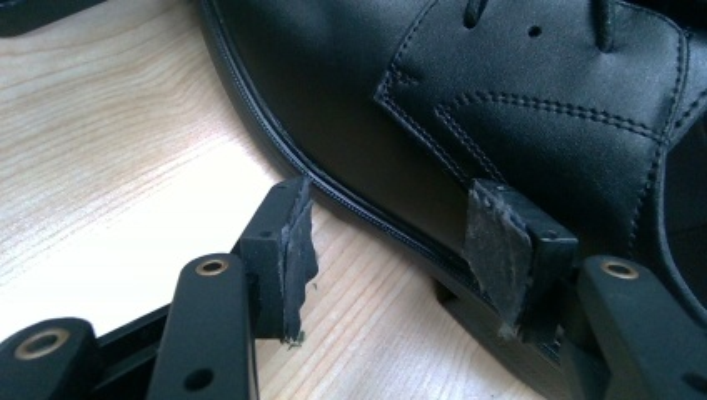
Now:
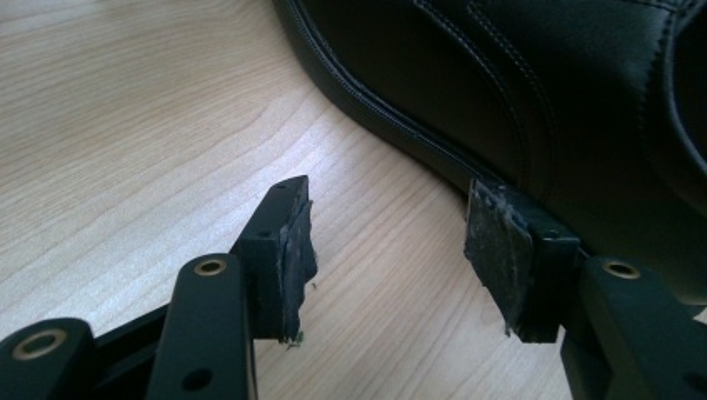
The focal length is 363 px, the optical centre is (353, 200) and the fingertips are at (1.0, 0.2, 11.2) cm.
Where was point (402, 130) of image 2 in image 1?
[369, 220]
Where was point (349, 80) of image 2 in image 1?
[308, 166]
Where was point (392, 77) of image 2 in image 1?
[355, 167]
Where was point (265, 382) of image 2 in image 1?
out of view
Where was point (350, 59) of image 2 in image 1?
[309, 145]
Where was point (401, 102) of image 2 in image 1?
[366, 192]
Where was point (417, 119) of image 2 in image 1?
[384, 209]
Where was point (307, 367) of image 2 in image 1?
out of view
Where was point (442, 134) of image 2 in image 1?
[411, 227]
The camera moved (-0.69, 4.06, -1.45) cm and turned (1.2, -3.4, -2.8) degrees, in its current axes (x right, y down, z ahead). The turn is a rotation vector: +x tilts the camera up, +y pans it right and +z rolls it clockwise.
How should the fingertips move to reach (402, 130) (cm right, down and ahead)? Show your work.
In image 1: (369, 220)
Lens distortion: small
Without the rotation = (369, 220) rotated by (-1.2, 3.4, 2.8) degrees = (390, 229)
Disparity in y = 229 - 130 = 99 px
Pixels from centre = 229 - 200 = 29 px
Depth = (focal length * move down - pixels from centre * move ahead) / disparity = (363 * 4.06 - 29 * (-1.45)) / 99 = (1473.78 - (-42.05)) / 99 = 1515.83 / 99 = 15.3 cm
Right of the camera = (x - centre x) * depth / focal length = (402 - 353) * 15.3 / 363 = 2.1 cm
Down from the camera = (y - centre y) * depth / focal length = (130 - 200) * 15.3 / 363 = -3.0 cm
From the fingertips = (right, down, depth) - fingertips = (2.1, -3.0, 15.3) - (1.0, 0.2, 11.2) = (1.1, -3.2, 4.1) cm
Is that point where the fingertips would close? no
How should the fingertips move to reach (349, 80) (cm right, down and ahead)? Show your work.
In image 1: (308, 166)
Lens distortion: small
Without the rotation = (308, 166) rotated by (-1.2, 3.4, 2.8) degrees = (331, 172)
Disparity in y = 172 - 80 = 92 px
Pixels from centre = 172 - 200 = -28 px
Depth = (focal length * move down - pixels from centre * move ahead) / disparity = (363 * 4.06 - (-28) * (-1.45)) / 92 = (1473.78 - 40.6) / 92 = 1433.18 / 92 = 15.6 cm
Right of the camera = (x - centre x) * depth / focal length = (349 - 353) * 15.6 / 363 = -0.2 cm
Down from the camera = (y - centre y) * depth / focal length = (80 - 200) * 15.6 / 363 = -5.2 cm
From the fingertips = (right, down, depth) - fingertips = (-0.2, -5.2, 15.6) - (1.0, 0.2, 11.2) = (-1.2, -5.4, 4.4) cm
Is that point where the fingertips would close? no
